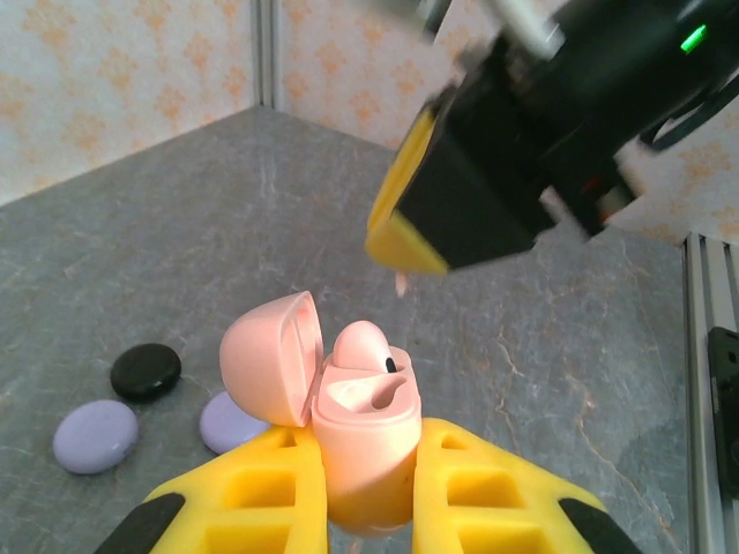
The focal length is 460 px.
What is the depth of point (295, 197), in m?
0.58
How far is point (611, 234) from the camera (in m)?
0.60
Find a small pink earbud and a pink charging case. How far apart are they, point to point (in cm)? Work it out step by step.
Small pink earbud: pixel (360, 349), depth ≈ 9.8 cm
Pink charging case: pixel (358, 397), depth ≈ 8.6 cm
Offset in the image plane ≈ 0.7 cm
Depth offset = 9.8 − 8.6 = 1.2 cm
Straight-line distance = √(offset in the image plane² + depth offset²) = √(0.7² + 1.2²) = 1.4 cm
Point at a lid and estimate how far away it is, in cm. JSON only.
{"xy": [273, 346], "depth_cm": 7.7}
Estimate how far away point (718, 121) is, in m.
0.55
